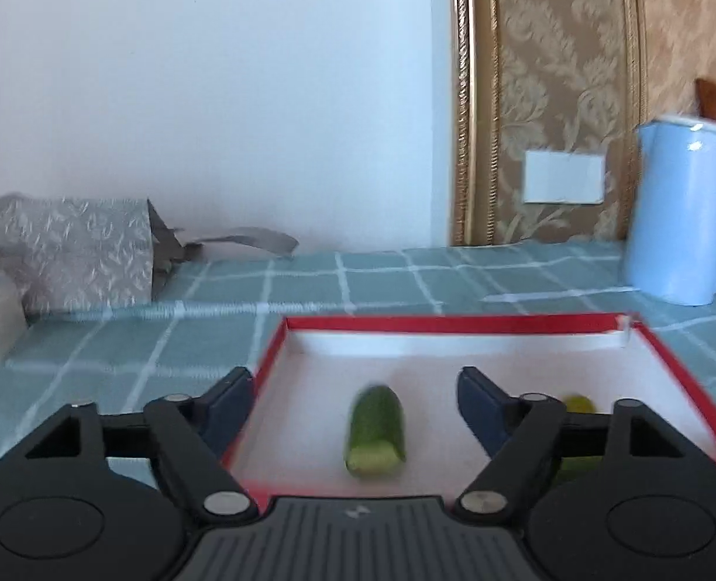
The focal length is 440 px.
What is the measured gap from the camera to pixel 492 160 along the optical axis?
651mm

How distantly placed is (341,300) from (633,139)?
65.2 centimetres

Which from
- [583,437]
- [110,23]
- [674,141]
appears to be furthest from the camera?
[110,23]

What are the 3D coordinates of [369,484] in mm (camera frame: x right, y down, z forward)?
(7, 112, 236)

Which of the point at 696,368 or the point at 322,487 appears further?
the point at 696,368

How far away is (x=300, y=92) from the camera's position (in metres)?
0.66

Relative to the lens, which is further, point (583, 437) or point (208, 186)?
point (208, 186)

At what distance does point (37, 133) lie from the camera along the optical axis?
609 millimetres

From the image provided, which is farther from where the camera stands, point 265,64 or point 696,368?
point 265,64

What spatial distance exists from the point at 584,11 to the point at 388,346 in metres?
0.69

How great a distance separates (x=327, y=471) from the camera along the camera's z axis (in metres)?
0.24

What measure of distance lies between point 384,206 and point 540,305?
1.247ft

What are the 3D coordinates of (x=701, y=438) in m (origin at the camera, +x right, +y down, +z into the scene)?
(0.234, 0.105, 0.217)

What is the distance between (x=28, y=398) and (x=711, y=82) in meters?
1.29

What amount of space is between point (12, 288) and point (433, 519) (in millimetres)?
484

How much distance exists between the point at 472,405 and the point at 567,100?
706 mm

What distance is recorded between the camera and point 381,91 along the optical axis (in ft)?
2.23

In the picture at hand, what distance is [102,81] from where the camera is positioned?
1.970ft

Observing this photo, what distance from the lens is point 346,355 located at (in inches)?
14.27

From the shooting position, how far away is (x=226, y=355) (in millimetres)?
365

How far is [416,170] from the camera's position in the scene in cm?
73.9

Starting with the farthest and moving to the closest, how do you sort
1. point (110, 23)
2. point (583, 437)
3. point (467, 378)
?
point (110, 23), point (467, 378), point (583, 437)

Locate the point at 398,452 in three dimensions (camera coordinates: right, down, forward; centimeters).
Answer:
(2.2, 8.8, 22.5)
